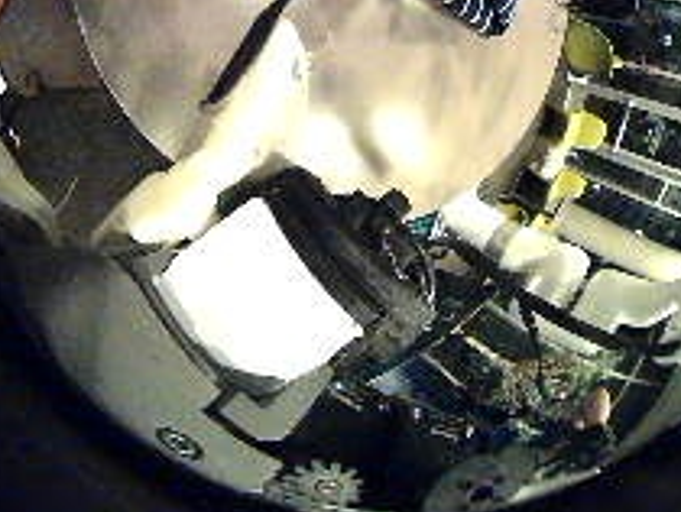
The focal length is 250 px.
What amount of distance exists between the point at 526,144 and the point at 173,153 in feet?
10.37

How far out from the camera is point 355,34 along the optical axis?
140 millimetres

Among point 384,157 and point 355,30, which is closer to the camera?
point 355,30

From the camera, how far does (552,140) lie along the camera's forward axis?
2.06m

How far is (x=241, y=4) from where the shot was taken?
0.10 meters

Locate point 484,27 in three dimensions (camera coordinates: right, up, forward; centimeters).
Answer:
(17.3, 24.2, 16.6)

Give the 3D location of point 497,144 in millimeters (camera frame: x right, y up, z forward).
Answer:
(295, 174, 381)

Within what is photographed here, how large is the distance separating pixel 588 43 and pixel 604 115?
416.8cm

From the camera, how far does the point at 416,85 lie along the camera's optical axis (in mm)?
204

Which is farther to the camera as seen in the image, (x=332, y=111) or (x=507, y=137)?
(x=507, y=137)

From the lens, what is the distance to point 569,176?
2.39m

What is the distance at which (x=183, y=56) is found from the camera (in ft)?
0.38

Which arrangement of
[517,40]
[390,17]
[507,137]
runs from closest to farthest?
[390,17], [517,40], [507,137]

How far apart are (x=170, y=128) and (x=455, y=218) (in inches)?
20.50

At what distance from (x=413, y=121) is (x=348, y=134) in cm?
8.5

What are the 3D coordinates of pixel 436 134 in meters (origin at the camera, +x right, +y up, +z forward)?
(0.121, 0.142, 0.274)

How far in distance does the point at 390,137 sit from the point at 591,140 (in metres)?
3.38

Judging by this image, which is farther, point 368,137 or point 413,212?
point 413,212

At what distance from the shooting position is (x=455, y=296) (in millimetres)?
514

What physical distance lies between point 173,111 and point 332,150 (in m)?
0.14

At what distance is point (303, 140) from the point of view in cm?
20.2

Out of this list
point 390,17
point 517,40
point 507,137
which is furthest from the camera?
point 507,137

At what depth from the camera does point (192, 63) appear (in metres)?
0.12
